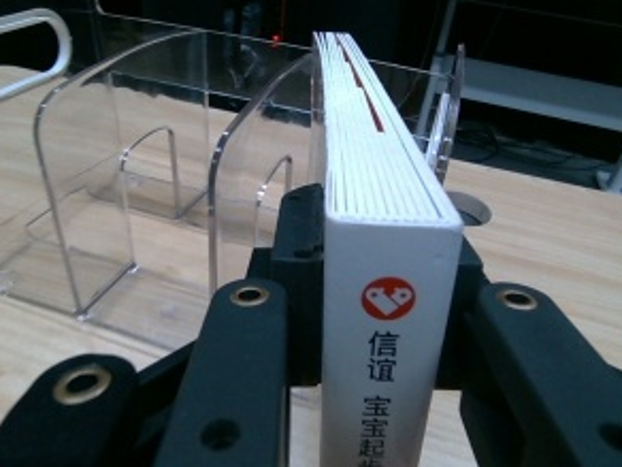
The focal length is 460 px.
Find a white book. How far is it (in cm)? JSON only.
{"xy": [380, 184], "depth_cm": 7.4}
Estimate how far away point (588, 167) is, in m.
1.867
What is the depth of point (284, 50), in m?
0.280
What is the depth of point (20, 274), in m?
0.273
